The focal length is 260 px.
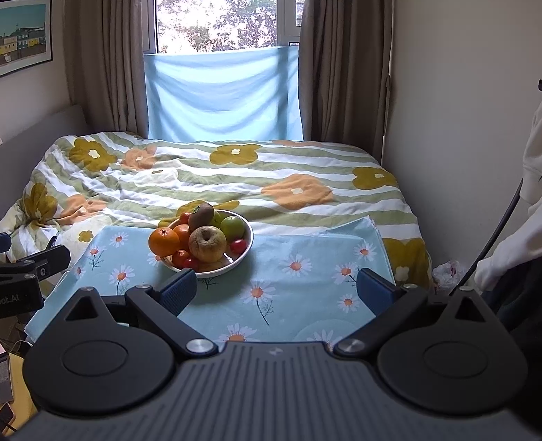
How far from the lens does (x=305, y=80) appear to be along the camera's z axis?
1.38 m

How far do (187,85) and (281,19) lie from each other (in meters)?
0.77

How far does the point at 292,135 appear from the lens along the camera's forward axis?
5.692 ft

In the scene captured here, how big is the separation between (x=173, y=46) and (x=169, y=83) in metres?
0.27

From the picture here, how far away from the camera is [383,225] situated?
2.684 feet

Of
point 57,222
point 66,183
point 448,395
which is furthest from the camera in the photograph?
point 66,183

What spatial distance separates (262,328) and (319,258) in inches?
7.56

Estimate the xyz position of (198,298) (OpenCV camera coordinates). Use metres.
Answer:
(-0.128, 0.139, 0.431)

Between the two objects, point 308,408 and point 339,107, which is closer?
point 308,408

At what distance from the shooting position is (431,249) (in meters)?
0.98

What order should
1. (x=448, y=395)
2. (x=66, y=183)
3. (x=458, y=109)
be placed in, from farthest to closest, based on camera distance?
(x=66, y=183), (x=458, y=109), (x=448, y=395)

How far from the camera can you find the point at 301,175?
1140 millimetres

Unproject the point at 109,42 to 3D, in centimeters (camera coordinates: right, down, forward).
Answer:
(-106.2, -114.6, 112.5)

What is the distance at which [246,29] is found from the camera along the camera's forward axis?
1.33 m

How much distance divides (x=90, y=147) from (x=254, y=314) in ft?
4.67

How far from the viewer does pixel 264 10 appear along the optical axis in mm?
1241

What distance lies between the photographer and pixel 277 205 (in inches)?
37.11

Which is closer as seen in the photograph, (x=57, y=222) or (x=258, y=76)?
(x=57, y=222)

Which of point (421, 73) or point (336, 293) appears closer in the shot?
point (336, 293)

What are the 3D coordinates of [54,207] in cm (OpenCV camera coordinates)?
(-100.4, -4.8, 88.0)

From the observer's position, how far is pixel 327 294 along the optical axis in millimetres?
438

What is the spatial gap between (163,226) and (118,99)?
1185 millimetres

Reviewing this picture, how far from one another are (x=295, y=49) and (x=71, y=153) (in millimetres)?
1486
